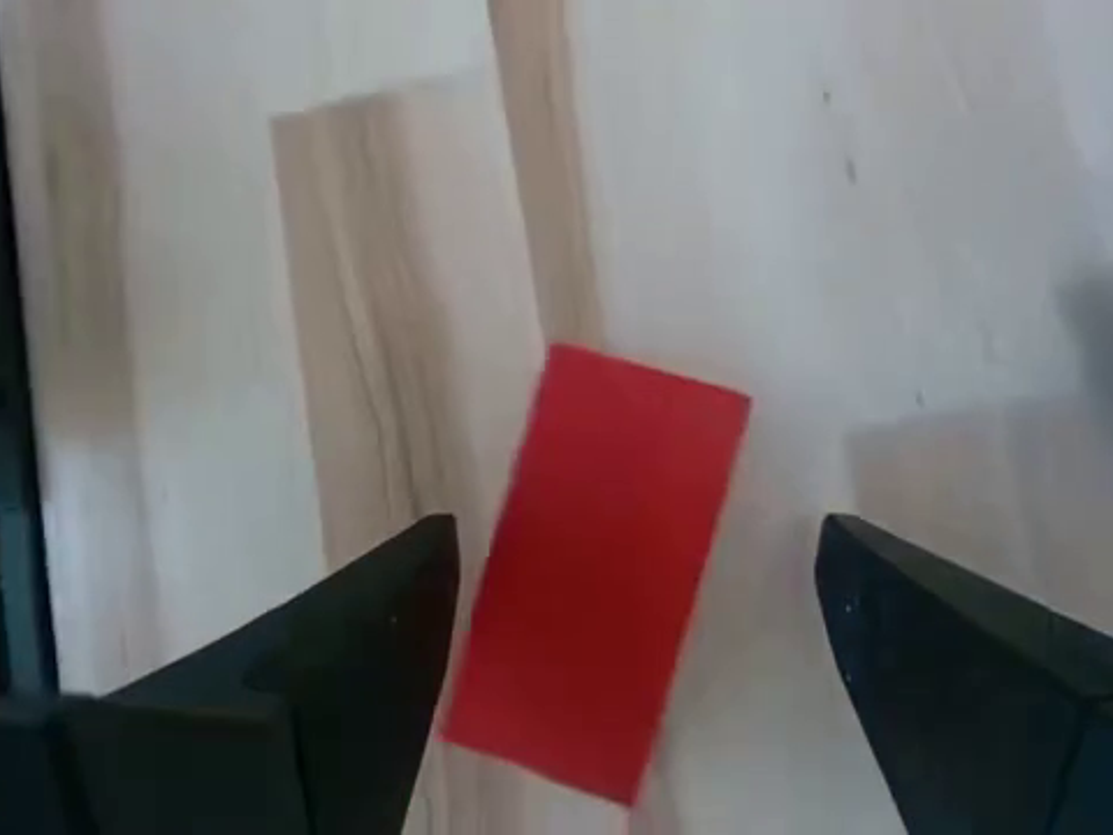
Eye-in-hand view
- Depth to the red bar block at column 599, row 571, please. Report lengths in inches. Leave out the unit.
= 4.1
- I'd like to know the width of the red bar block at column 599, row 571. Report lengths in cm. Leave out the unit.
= 2.9
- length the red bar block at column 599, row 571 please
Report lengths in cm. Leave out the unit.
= 5.8
